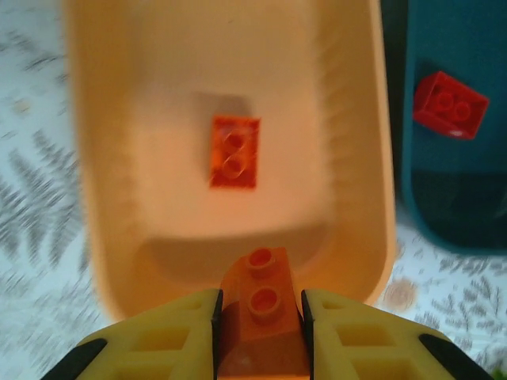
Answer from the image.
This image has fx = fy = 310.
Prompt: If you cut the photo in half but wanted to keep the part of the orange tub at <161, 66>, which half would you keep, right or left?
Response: Left.

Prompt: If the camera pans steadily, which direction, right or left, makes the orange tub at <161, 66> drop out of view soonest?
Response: Right.

